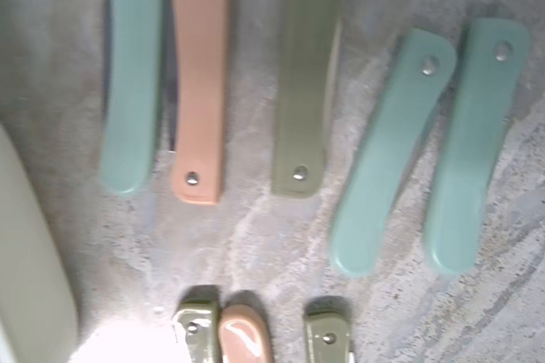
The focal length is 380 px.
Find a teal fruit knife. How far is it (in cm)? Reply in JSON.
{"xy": [400, 124], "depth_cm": 15.3}
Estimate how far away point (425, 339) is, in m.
0.191
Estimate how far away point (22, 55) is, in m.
0.157
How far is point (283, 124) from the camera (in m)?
0.153
